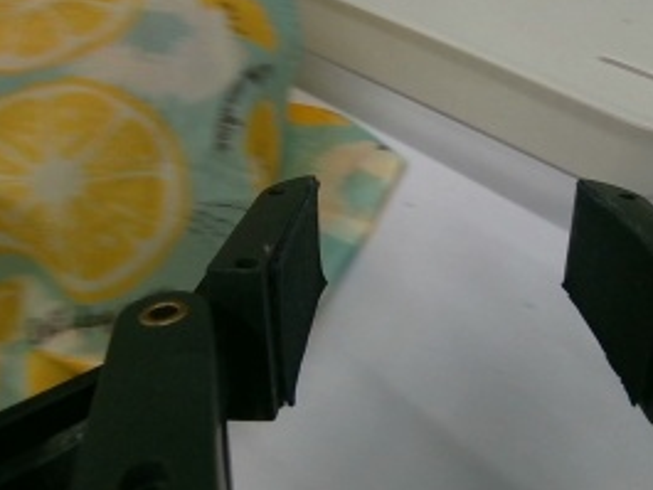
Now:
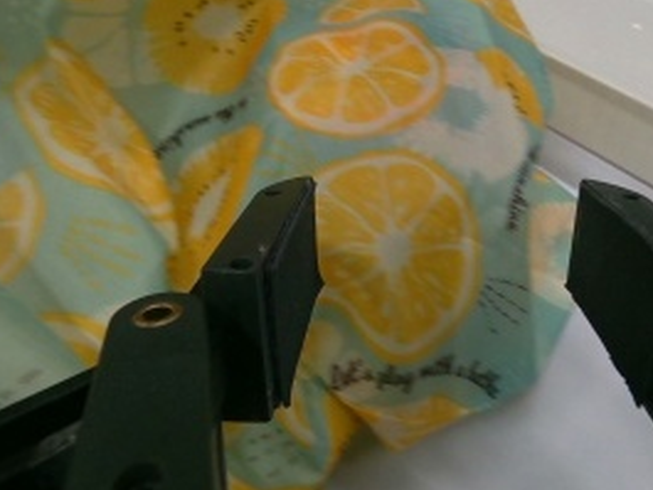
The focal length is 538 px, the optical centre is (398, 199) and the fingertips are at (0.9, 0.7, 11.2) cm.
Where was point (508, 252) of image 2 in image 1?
[222, 174]
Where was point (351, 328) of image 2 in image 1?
[41, 274]
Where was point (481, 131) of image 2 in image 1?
[180, 53]
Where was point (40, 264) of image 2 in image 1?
out of view
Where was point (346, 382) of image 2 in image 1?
[47, 334]
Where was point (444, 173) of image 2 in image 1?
[129, 98]
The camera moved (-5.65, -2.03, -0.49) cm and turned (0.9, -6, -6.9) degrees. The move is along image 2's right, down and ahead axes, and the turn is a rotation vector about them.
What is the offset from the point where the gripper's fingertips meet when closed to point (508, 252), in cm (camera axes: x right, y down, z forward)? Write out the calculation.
Match in image 1: (222, 174)
Lens distortion: small
Corrected for the turn = (222, 174) rotated by (-0.9, 6, 6.9) degrees = (286, 166)
Parallax in x = 286 - 508 = -222 px
Pixels from centre = 286 - 398 = -112 px
Depth = (focal length * move right - pixels from centre * move ahead) / parallax = (538 * (-5.65) - (-112) * (-0.49)) / (-222) = (-3039.7 - 54.88) / (-222) = -3094.58 / (-222) = 13.9 cm
Right of the camera = (x - centre x) * depth / focal length = (508 - 398) * 13.9 / 538 = 2.8 cm
Down from the camera = (y - centre y) * depth / focal length = (252 - 199) * 13.9 / 538 = 1.4 cm
Offset = (right, down, depth) - fingertips = (2.8, 1.4, 13.9) - (0.9, 0.7, 11.2) = (1.9, 0.7, 2.7) cm
Between the fingers? no
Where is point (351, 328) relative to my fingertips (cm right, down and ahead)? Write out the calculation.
Match in image 1: (41, 274)
Lens distortion: small
Corrected for the turn = (41, 274) rotated by (-0.9, 6, 6.9) degrees = (110, 240)
Parallax in x = 110 - 351 = -241 px
Pixels from centre = 110 - 398 = -288 px
Depth = (focal length * move right - pixels from centre * move ahead) / parallax = (538 * (-5.65) - (-288) * (-0.49)) / (-241) = (-3039.7 - 141.12) / (-241) = -3180.82 / (-241) = 13.2 cm
Right of the camera = (x - centre x) * depth / focal length = (351 - 398) * 13.2 / 538 = -1.2 cm
Down from the camera = (y - centre y) * depth / focal length = (328 - 199) * 13.2 / 538 = 3.2 cm
Offset = (right, down, depth) - fingertips = (-1.2, 3.2, 13.2) - (0.9, 0.7, 11.2) = (-2.1, 2.5, 2.0) cm
Between the fingers? no
